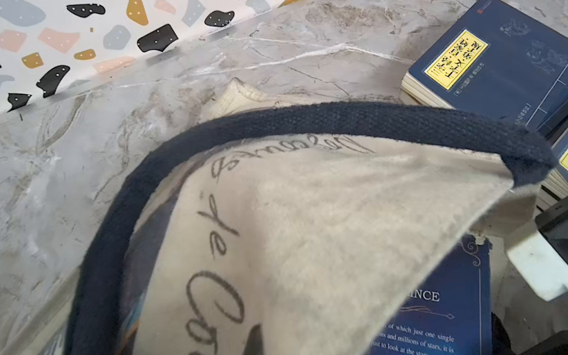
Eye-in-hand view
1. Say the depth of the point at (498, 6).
41.6 centimeters
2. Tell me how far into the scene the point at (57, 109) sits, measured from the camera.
46.3 centimeters
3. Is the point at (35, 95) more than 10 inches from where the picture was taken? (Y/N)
Y
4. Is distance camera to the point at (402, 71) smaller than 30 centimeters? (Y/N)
N
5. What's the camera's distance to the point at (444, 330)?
25.8 centimeters
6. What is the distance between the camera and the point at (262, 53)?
50.4 centimeters
